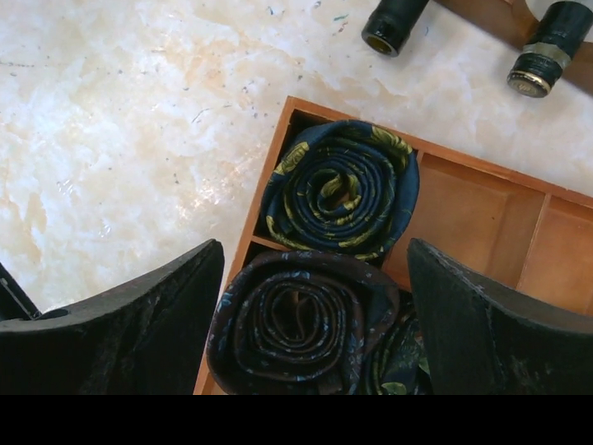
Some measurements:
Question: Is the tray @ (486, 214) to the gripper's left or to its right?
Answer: right

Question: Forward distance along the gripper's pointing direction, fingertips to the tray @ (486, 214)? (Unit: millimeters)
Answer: about 80 millimetres

